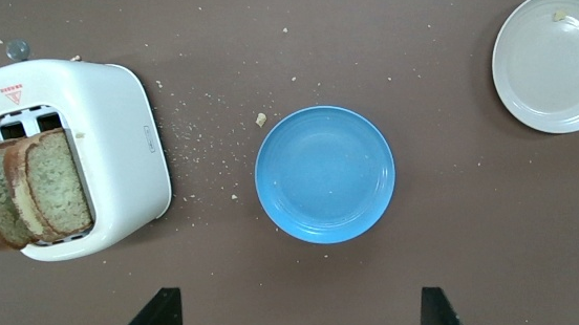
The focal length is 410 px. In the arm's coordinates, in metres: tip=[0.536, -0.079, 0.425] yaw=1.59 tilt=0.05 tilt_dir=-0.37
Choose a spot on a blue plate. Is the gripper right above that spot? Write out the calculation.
Blue plate: pixel (323, 167)
Where the gripper would land: (327, 145)
Offset right in the picture ≈ -0.008 m
Offset up in the picture ≈ -0.032 m
Picture right, in the arm's axes = (cos(yaw), sin(yaw)) = (cos(1.59), sin(1.59)) = (-0.019, 1.000)
Picture up, in the arm's axes = (-sin(yaw), cos(yaw)) = (-1.000, -0.019)
Move = offset right × picture right + offset up × picture up = -0.008 × (-0.019, 1.000) + (-0.032) × (-1.000, -0.019) = (0.032, -0.007) m
Goal = tip + move = (0.536, -0.079) + (0.032, -0.007) = (0.568, -0.086) m
Length of the move = √(0.032² + (-0.007)²) = 0.033 m
Lined up (within 0.02 m)? 0.033 ≥ 0.02, so no
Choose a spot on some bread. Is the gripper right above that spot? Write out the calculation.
Bread: pixel (8, 233)
Where the gripper would land: (327, 145)
Offset right in the picture ≈ -0.305 m
Offset up in the picture ≈ -0.051 m
Picture right, in the arm's axes = (cos(yaw), sin(yaw)) = (cos(1.59), sin(1.59)) = (-0.019, 1.000)
Picture up, in the arm's axes = (-sin(yaw), cos(yaw)) = (-1.000, -0.019)
Move = offset right × picture right + offset up × picture up = -0.305 × (-0.019, 1.000) + (-0.051) × (-1.000, -0.019) = (0.057, -0.304) m
Goal = tip + move = (0.536, -0.079) + (0.057, -0.304) = (0.593, -0.383) m
Length of the move = √(0.057² + (-0.304)²) = 0.309 m
Lined up (within 0.02 m)? 0.309 ≥ 0.02, so no
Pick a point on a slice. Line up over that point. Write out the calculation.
Slice: pixel (42, 174)
Where the gripper would land: (327, 145)
Offset right in the picture ≈ -0.274 m
Offset up in the picture ≈ 0.004 m
Picture right, in the arm's axes = (cos(yaw), sin(yaw)) = (cos(1.59), sin(1.59)) = (-0.019, 1.000)
Picture up, in the arm's axes = (-sin(yaw), cos(yaw)) = (-1.000, -0.019)
Move = offset right × picture right + offset up × picture up = -0.274 × (-0.019, 1.000) + 0.004 × (-1.000, -0.019) = (0.001, -0.274) m
Goal = tip + move = (0.536, -0.079) + (0.001, -0.274) = (0.537, -0.353) m
Length of the move = √(0.001² + (-0.274)²) = 0.274 m
Already lined up (within 0.02 m)? 0.274 ≥ 0.02, so no
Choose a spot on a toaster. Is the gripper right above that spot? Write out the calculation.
Toaster: pixel (95, 101)
Where the gripper would land: (327, 145)
Offset right in the picture ≈ -0.255 m
Offset up in the picture ≈ 0.073 m
Picture right, in the arm's axes = (cos(yaw), sin(yaw)) = (cos(1.59), sin(1.59)) = (-0.019, 1.000)
Picture up, in the arm's axes = (-sin(yaw), cos(yaw)) = (-1.000, -0.019)
Move = offset right × picture right + offset up × picture up = -0.255 × (-0.019, 1.000) + 0.073 × (-1.000, -0.019) = (-0.068, -0.256) m
Goal = tip + move = (0.536, -0.079) + (-0.068, -0.256) = (0.468, -0.335) m
Length of the move = √((-0.068)² + (-0.256)²) = 0.265 m
Lined up (within 0.02 m)? 0.265 ≥ 0.02, so no
